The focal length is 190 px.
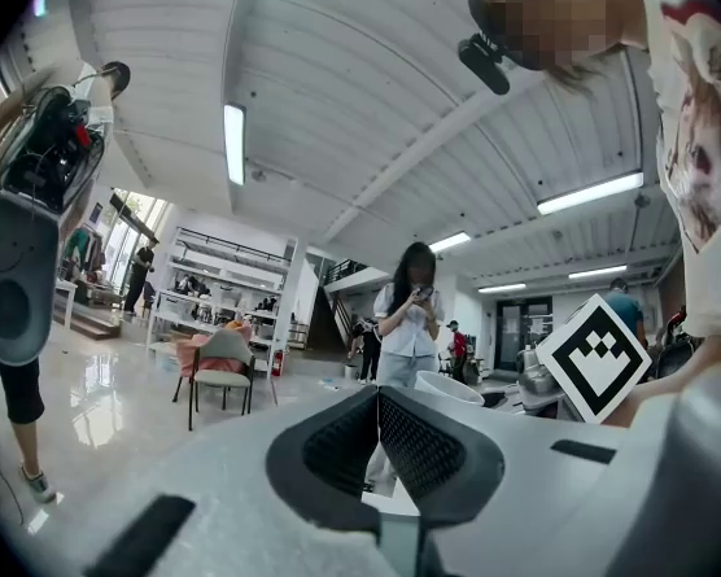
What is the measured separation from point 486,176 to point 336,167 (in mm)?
1838

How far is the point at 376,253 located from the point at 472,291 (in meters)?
2.84

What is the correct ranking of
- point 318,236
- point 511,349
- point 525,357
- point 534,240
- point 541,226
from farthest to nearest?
point 511,349
point 318,236
point 534,240
point 541,226
point 525,357

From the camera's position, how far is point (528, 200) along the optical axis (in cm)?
193.3

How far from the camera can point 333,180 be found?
2499 mm

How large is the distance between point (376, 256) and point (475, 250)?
7.241 feet

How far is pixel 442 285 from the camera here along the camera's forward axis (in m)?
4.86

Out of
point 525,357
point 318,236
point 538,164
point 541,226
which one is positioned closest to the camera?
point 525,357

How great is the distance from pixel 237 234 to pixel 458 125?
25.503 feet

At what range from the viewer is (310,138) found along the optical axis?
183.8cm

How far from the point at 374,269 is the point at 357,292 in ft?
3.56

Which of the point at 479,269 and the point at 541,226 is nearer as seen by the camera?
the point at 541,226

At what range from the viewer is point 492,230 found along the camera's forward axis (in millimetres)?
2778

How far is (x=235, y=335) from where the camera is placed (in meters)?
1.67

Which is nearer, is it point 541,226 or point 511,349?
point 541,226

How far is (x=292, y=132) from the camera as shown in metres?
1.78

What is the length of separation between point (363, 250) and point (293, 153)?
269.6 centimetres

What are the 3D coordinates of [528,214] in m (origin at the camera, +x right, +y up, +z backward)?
(2.420, 1.098, -2.170)

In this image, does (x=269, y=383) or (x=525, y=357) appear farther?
(x=269, y=383)

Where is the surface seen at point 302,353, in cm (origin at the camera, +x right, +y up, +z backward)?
(-138.1, -153.4, -444.1)

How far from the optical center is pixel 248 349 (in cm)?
166.7

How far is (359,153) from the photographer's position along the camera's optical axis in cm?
198.7

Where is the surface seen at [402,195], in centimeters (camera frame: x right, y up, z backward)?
(57.3, 130.7, -253.0)
